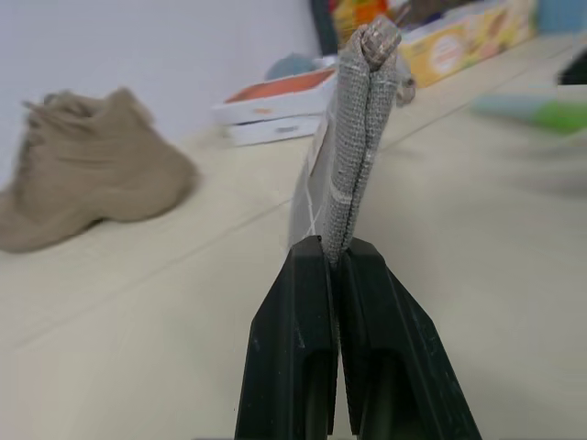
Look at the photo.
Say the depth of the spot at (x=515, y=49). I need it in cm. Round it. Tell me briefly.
Roughly 49 centimeters.

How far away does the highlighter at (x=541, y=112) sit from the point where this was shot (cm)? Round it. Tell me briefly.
That's 30 centimeters.

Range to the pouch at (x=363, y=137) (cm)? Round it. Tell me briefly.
It's roughly 7 centimeters from the lens.

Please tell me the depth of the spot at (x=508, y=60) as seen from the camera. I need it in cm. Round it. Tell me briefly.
Around 46 centimeters.

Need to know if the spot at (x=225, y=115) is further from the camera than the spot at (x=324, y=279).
yes

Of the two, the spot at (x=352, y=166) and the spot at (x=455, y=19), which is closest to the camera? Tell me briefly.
The spot at (x=352, y=166) is closer.

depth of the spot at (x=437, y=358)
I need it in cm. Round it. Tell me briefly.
About 6 centimeters from the camera.

